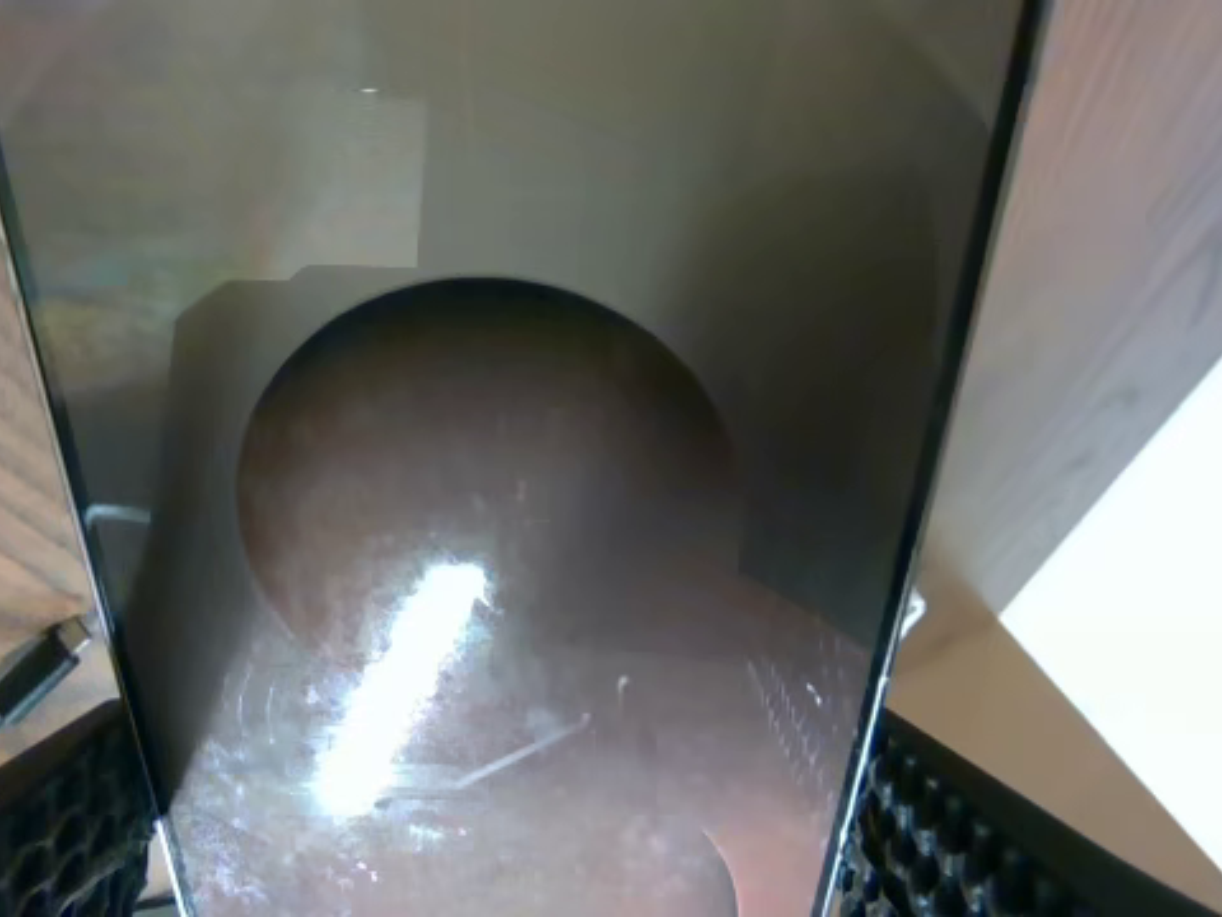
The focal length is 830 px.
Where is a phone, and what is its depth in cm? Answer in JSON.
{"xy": [497, 276], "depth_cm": 6.8}
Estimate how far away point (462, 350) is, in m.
0.070
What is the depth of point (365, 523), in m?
0.076
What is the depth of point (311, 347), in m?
0.070
